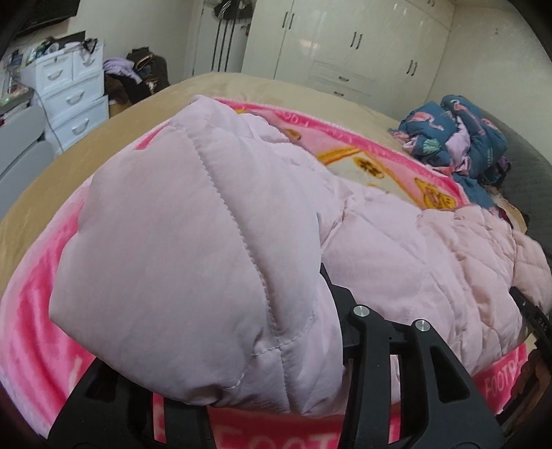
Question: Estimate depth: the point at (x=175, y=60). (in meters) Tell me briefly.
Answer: The point at (x=175, y=60) lies at roughly 2.06 metres from the camera.

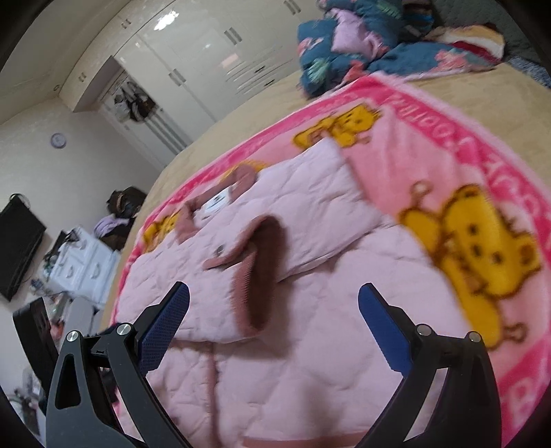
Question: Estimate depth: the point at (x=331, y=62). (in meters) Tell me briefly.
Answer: The point at (x=331, y=62) lies at roughly 0.56 metres from the camera.

